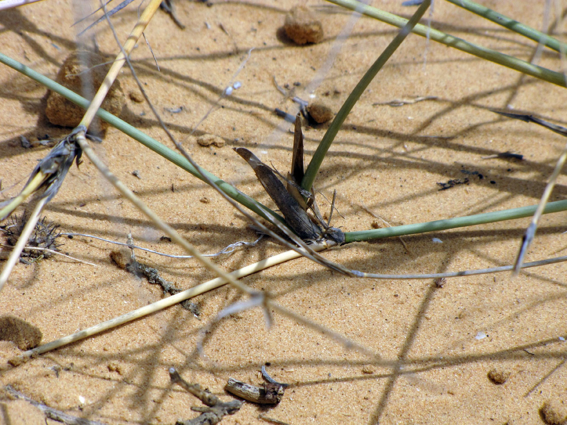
How big is the small twig at (172, 256) along its longest side?
Answer: End to end, the small twig at (172, 256) spans about 2.3 inches.
How big is the plant debris at (151, 276) along its longest side?
Answer: End to end, the plant debris at (151, 276) spans about 1.2 inches.
Could you estimate how far the plant debris at (151, 276) is from the camera?
Answer: Relative to the camera, the plant debris at (151, 276) sits at a depth of 5.8 inches.
Tell me the width of the small pebble at (76, 82) in the real world.
Answer: Width-wise, the small pebble at (76, 82) comes in at 1.1 inches.
Of the small pebble at (76, 82) and the small twig at (172, 256), which one is farther from the camera?
Answer: Given the small twig at (172, 256) and the small pebble at (76, 82), the farther one from the lens is the small pebble.
